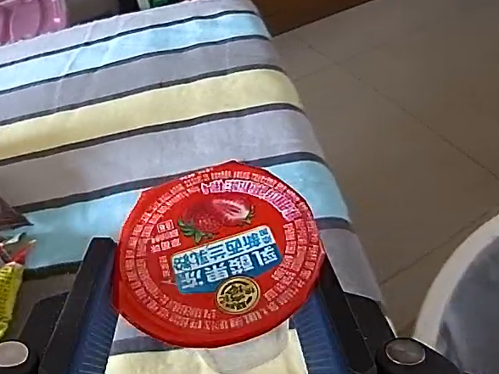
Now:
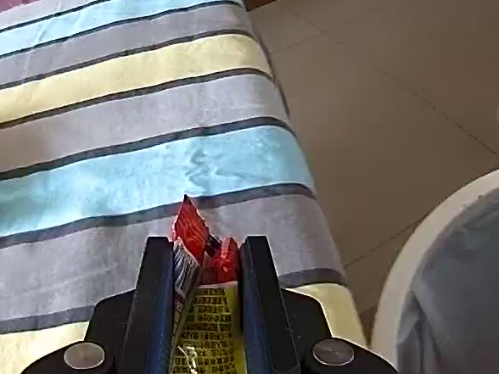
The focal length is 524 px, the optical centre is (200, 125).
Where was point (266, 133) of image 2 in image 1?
[306, 168]
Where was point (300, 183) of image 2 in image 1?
[341, 217]
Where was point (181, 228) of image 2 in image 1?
moved
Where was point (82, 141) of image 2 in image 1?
[120, 172]
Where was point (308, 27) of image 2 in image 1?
[320, 58]
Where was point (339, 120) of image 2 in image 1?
[351, 152]
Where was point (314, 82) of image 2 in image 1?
[327, 114]
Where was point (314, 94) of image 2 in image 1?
[327, 125]
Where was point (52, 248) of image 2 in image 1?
hidden
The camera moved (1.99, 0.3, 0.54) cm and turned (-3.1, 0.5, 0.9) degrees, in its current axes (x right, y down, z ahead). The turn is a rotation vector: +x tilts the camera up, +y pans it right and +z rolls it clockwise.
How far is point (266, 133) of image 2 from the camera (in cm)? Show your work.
Match in image 1: (306, 168)
Lens distortion: small
Without the rotation = (306, 168) rotated by (3.1, -0.5, -0.9) degrees = (301, 138)
Parallax in x = 301 − 266 = 35 px
Pixels from centre = 301 − 200 = 101 px
Depth = (focal length × move right − pixels from centre × move ahead) ÷ parallax = (524 × 1.99 − 101 × 0.54) ÷ 35 = (1042.76 − 54.54) ÷ 35 = 988.22 ÷ 35 = 28.2 cm
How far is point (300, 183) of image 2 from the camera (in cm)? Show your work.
Match in image 1: (341, 217)
Lens distortion: too large to triangulate
Depth by eye ≈ 24.9 cm
